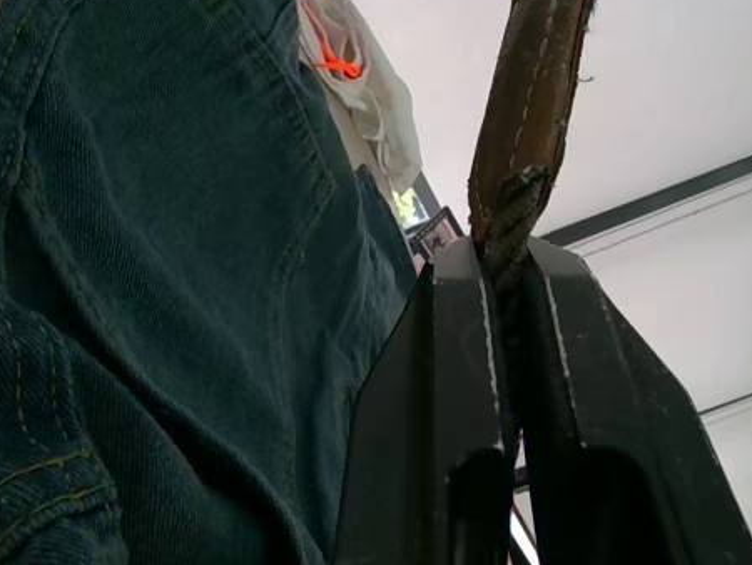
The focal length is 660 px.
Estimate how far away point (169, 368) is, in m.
0.179
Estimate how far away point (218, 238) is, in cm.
23.3
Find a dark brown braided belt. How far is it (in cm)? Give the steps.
Location: (532, 84)
Opposite edges: (483, 117), (566, 136)
Span in the image = sqrt((566 - 483)**2 + (136 - 117)**2) = 85 px
Physical span ~ 1.2 cm
Distance = focal length * physical span / span in the image = 660 * 1.2 / 85 = 9.3 cm
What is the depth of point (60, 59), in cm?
17.5
